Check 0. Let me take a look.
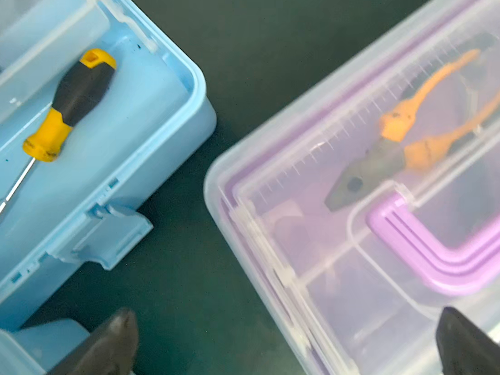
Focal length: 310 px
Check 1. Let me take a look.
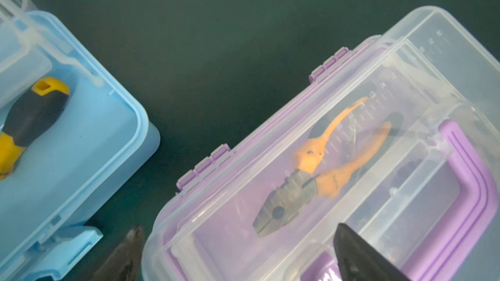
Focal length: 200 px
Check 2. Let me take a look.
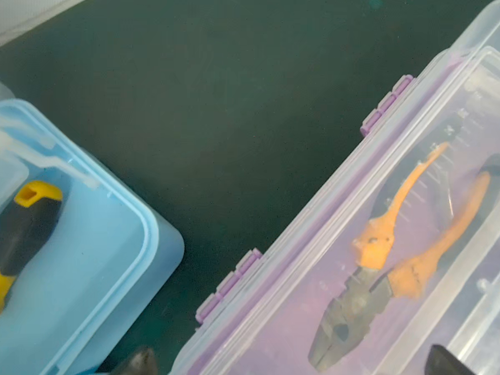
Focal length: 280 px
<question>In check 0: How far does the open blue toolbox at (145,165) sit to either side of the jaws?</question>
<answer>10.2 cm to the left</answer>
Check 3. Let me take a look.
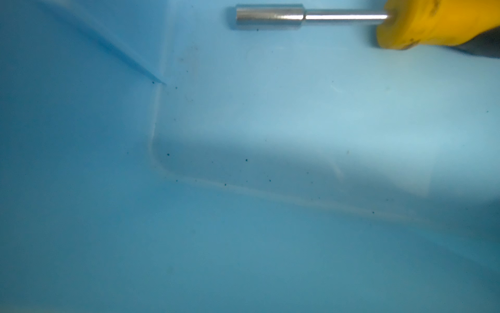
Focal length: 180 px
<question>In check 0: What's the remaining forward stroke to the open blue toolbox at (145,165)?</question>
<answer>approx. 13.2 cm</answer>
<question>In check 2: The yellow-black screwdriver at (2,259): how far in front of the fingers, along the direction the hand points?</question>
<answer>approx. 11.0 cm</answer>
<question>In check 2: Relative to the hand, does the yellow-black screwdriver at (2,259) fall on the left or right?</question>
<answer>left</answer>
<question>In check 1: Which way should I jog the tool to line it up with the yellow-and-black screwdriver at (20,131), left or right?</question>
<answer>left</answer>
